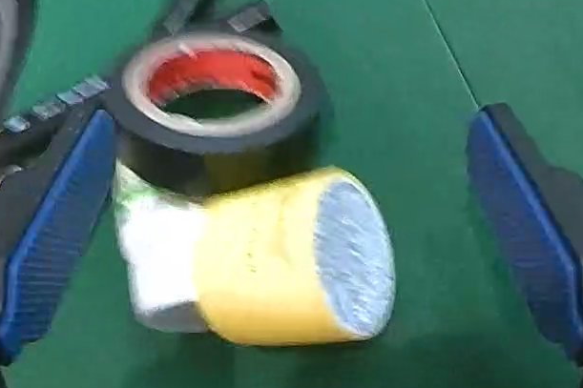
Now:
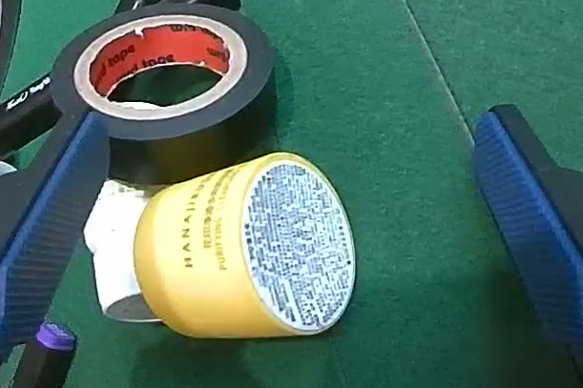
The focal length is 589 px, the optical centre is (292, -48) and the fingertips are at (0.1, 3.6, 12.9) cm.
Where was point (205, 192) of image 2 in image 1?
[270, 203]
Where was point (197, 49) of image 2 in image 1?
[242, 72]
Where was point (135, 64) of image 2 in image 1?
[181, 81]
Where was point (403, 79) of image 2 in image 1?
[446, 113]
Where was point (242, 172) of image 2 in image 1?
[306, 186]
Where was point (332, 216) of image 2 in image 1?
[377, 233]
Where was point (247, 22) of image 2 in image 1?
[294, 51]
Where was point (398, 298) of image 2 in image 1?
[436, 312]
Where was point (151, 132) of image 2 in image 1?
[206, 146]
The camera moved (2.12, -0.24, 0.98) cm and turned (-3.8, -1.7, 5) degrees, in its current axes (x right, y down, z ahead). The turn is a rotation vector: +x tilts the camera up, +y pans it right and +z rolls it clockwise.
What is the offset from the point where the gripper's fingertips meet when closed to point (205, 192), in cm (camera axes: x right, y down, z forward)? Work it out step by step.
In image 1: (270, 203)
Lens distortion: noticeable, but triangulation still works here
Corrected for the turn = (270, 203) rotated by (3.8, 1.7, -5) degrees = (308, 158)
Disparity in x = 308 − 205 = 103 px
Pixels from centre = 308 − 292 = 16 px
Depth = (focal length × move right − pixels from centre × move ahead) / disparity = (589 × 2.12 − 16 × 0.98) / 103 = (1248.68 − 15.68) / 103 = 1233 / 103 = 12.0 cm
Right of the camera ≈ -1.9 cm
Down from the camera ≈ 5.2 cm
Offset = (right, down, depth) − fingertips = (-1.9, 5.2, 12.0) − (0.1, 3.6, 12.9) = (-2.0, 1.6, -0.9) cm
Between the fingers? maybe
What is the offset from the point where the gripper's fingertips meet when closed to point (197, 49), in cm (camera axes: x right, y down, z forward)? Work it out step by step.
In image 1: (242, 72)
Lens distortion: small
Corrected for the turn = (242, 72) rotated by (3.8, 1.7, -5) degrees = (269, 35)
Disparity in x = 269 − 197 = 72 px
Pixels from centre = 269 − 292 = -23 px
Depth = (focal length × move right − pixels from centre × move ahead) / disparity = (589 × 2.12 − (-23) × 0.98) / 72 = (1248.68 − (-22.54)) / 72 = 1271.22 / 72 = 17.7 cm
Right of the camera = (x − centre x) × depth / focal length = (197 − 292) × 17.7 / 589 = -2.9 cm
Down from the camera = (y − centre y) × depth / focal length = (49 − (-48)) × 17.7 / 589 = 2.9 cm
Offset = (right, down, depth) − fingertips = (-2.9, 2.9, 17.7) − (0.1, 3.6, 12.9) = (-3.0, -0.7, 4.8) cm
Between the fingers? no
